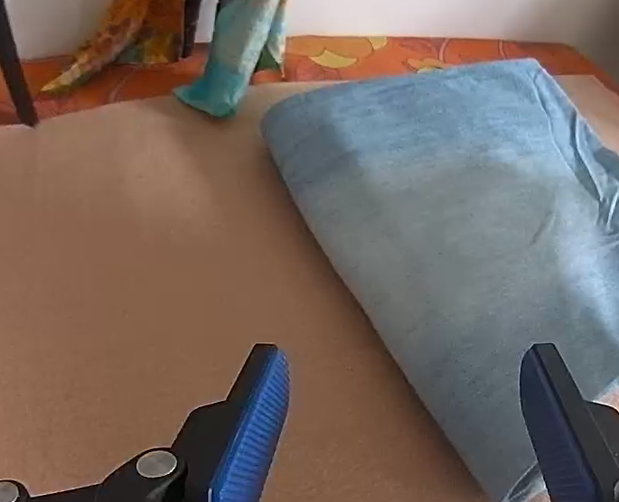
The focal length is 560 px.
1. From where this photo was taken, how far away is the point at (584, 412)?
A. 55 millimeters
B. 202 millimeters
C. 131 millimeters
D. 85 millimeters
D. 85 millimeters
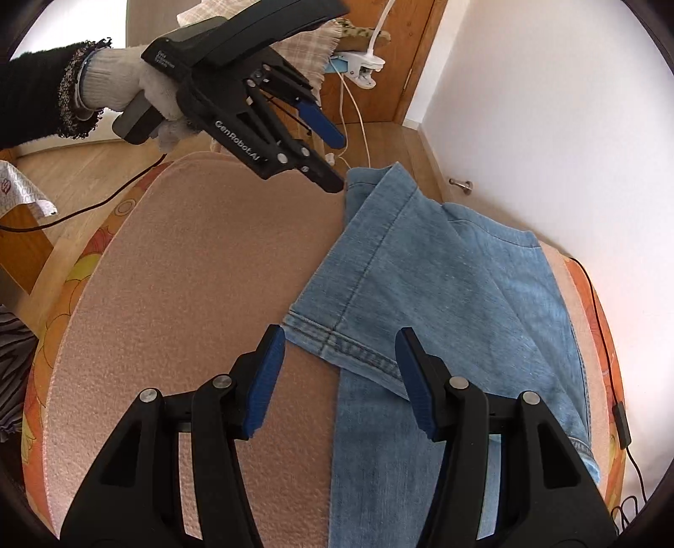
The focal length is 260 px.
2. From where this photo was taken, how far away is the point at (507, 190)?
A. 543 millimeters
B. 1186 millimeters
A. 543 millimeters
